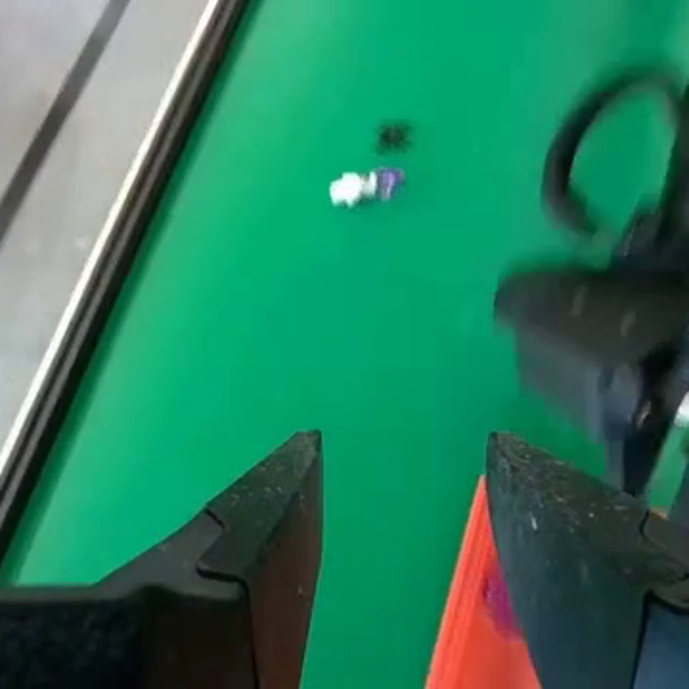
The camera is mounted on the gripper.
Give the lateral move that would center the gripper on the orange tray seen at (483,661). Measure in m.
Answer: 0.066 meters to the right, roughly.
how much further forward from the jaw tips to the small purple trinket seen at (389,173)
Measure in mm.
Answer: Estimated 396 millimeters.
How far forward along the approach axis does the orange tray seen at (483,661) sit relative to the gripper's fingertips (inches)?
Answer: Around 6.9 inches to go.
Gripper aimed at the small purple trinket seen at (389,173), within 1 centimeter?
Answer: no
